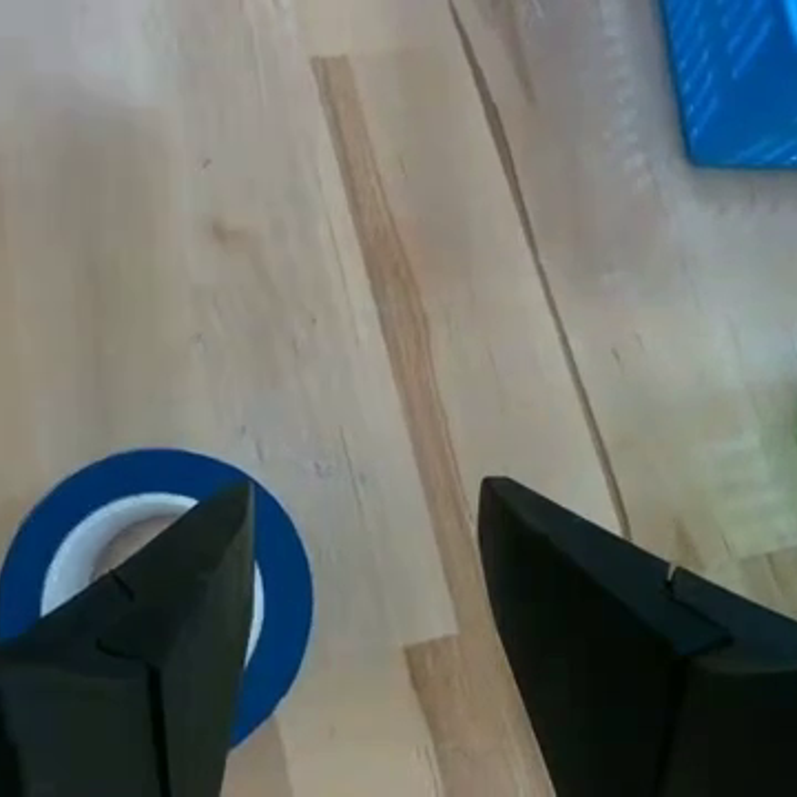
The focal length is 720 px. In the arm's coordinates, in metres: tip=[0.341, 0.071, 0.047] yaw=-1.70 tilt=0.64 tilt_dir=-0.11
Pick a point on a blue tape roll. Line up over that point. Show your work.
Blue tape roll: at (284, 585)
Where the gripper would land: (364, 548)
Offset right in the image: about -0.017 m
Offset up in the image: about -0.008 m
Image right, in the arm's axes = (cos(yaw), sin(yaw)) = (cos(-1.70), sin(-1.70)) = (-0.129, -0.992)
Image up, in the arm's axes = (-sin(yaw), cos(yaw)) = (0.992, -0.129)
Move = offset right * image right + offset up * image up = -0.017 * (-0.129, -0.992) + (-0.008) * (0.992, -0.129) = (-0.006, 0.018) m
New position = tip + move = (0.341, 0.071) + (-0.006, 0.018) = (0.335, 0.089) m
Length of the move = sqrt((-0.006)^2 + 0.018^2) = 0.019 m
Lined up before moving (within 0.02 m)? 0.019 < 0.02, so yes
